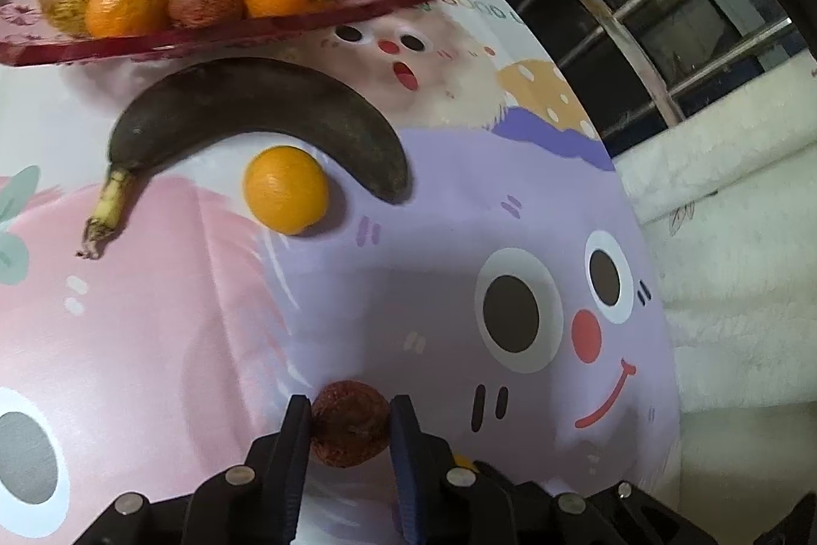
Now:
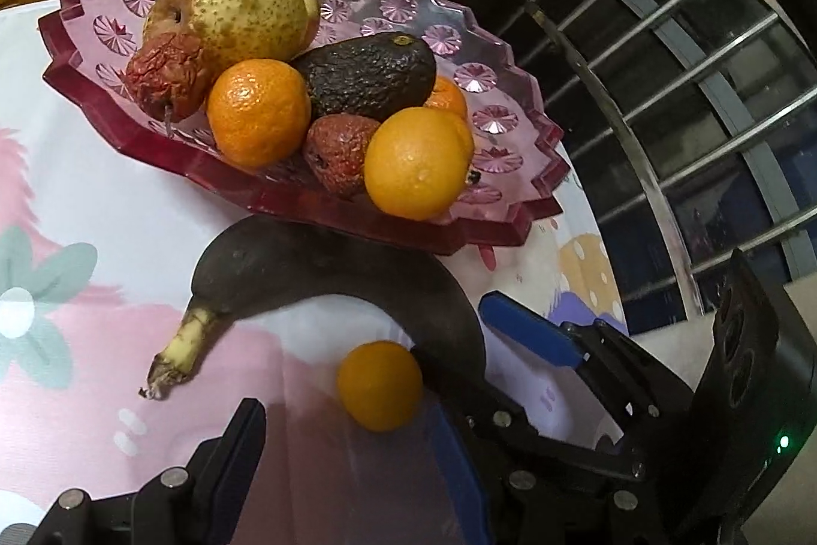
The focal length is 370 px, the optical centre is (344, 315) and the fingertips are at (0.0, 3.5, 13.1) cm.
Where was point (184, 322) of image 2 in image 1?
[105, 187]
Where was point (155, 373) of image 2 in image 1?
[87, 235]
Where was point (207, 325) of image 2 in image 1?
[123, 181]
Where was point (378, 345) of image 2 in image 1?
[272, 151]
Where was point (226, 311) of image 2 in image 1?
[136, 165]
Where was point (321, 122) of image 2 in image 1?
out of view
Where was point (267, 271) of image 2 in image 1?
[160, 123]
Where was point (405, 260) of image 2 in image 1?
[285, 77]
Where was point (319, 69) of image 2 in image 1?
out of view
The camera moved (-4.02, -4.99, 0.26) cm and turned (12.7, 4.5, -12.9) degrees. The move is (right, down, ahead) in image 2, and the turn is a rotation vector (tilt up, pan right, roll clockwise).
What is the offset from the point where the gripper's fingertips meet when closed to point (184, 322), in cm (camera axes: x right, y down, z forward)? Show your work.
Same point in image 1: (105, 187)
Lens distortion: too large to triangulate
Depth by eye ~ 12.3 cm
Right of the camera ~ -5.7 cm
Down from the camera ~ 0.3 cm
From the fingertips = (right, down, depth) - fingertips = (-5.7, 0.3, 12.3) - (0.0, 3.5, 13.1) = (-5.7, -3.2, -0.8) cm
Would closing now pinch that exact spot? no
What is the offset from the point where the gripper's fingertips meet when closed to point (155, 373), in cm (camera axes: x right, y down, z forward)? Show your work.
Same point in image 1: (87, 235)
Lens distortion: too large to triangulate
Depth by eye ~ 11.7 cm
Right of the camera ~ -6.6 cm
Down from the camera ~ 2.1 cm
From the fingertips = (right, down, depth) - fingertips = (-6.6, 2.1, 11.7) - (0.0, 3.5, 13.1) = (-6.6, -1.4, -1.4) cm
Would closing now pinch that exact spot? no
